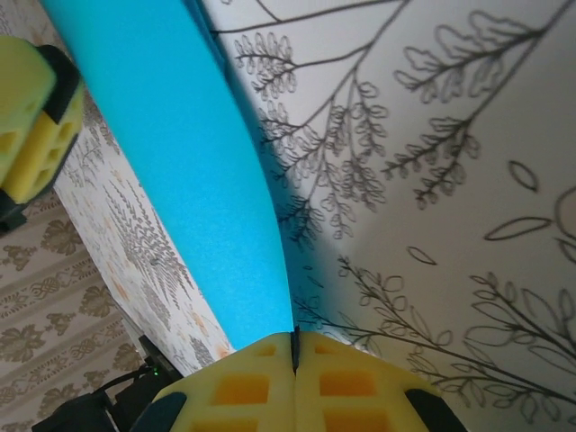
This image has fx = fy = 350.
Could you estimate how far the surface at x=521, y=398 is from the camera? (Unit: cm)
6.3
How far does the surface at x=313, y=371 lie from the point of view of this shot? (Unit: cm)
7.0
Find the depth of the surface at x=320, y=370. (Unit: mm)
71
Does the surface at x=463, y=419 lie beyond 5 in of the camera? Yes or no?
no
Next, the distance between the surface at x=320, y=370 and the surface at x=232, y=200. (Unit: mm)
56
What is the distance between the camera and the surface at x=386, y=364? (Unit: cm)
7.1
